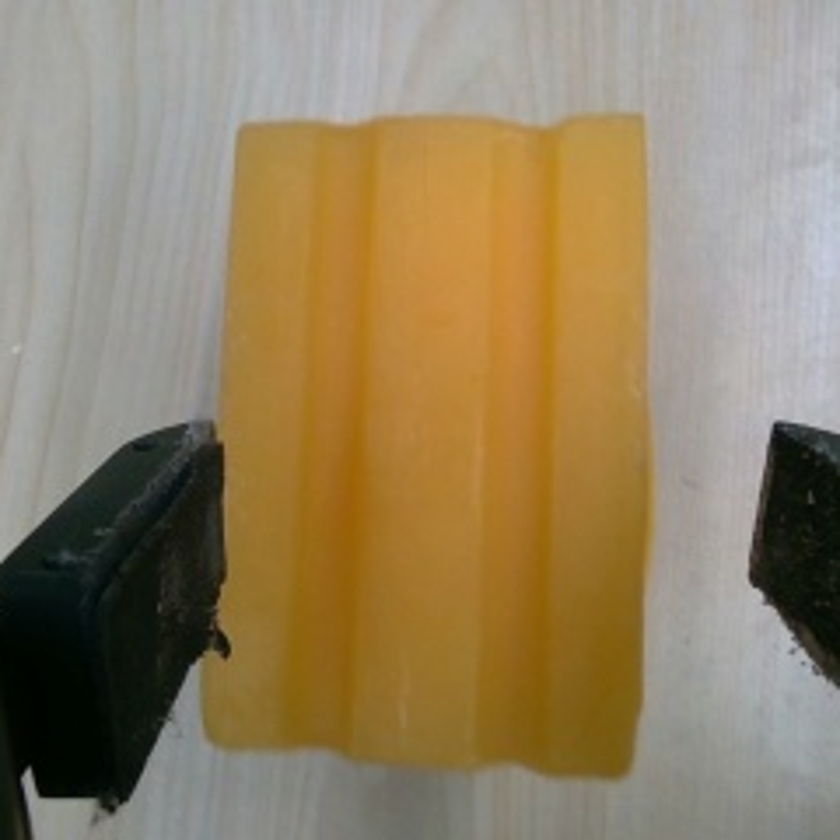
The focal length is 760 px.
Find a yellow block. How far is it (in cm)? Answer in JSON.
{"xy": [435, 432], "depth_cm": 12.0}
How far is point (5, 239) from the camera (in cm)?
22.9
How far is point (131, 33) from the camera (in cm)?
23.1
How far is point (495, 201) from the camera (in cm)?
12.3
